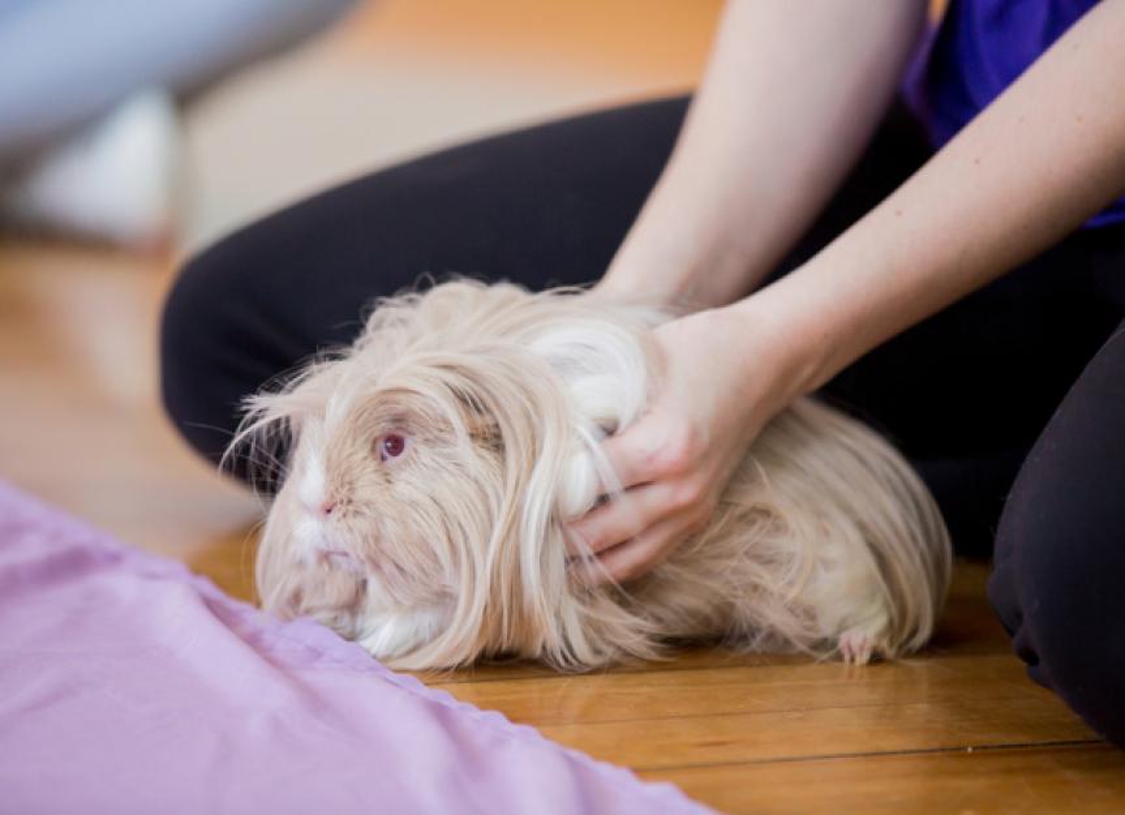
The real width of the long-haired guinea pig at (524, 458) is roughly 5 inches.
In camera coordinates, the long-haired guinea pig at (524, 458) has a depth of 30 inches.
The longest measurement of the long-haired guinea pig at (524, 458) is around 11 inches.
